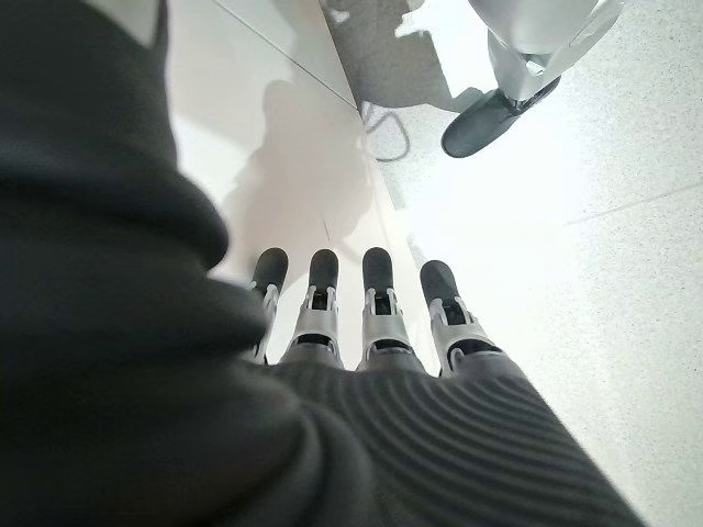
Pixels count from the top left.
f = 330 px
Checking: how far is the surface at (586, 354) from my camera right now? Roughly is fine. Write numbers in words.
fifty-nine centimetres
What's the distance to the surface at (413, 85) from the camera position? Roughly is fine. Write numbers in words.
fifty-six centimetres
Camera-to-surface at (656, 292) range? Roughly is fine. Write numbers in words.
fifty-four centimetres
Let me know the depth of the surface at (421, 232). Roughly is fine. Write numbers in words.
sixty-two centimetres
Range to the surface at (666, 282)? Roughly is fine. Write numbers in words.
fifty-three centimetres
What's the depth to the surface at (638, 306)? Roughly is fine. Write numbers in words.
fifty-five centimetres
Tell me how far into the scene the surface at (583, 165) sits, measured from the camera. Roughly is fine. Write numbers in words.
fifty-two centimetres
